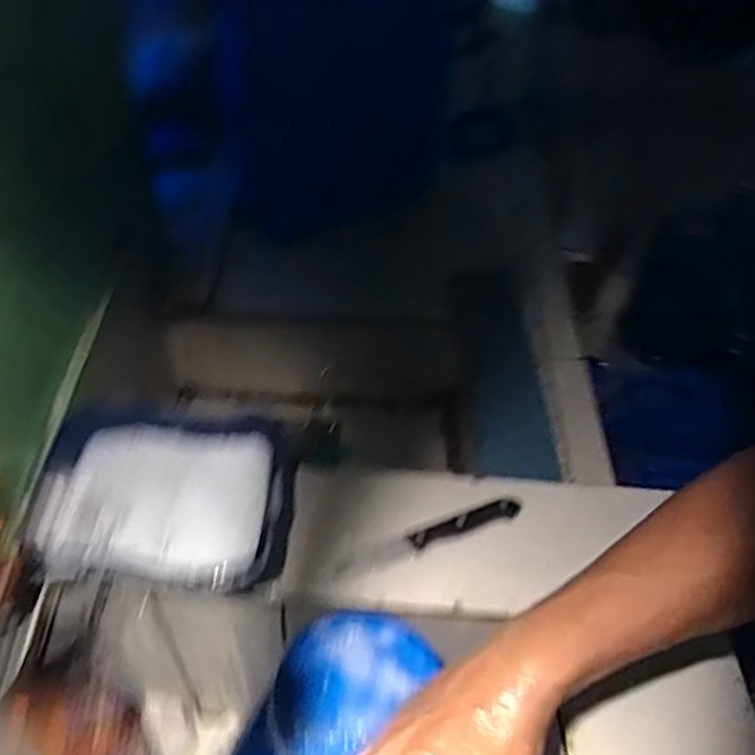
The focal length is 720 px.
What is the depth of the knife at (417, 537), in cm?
63.4
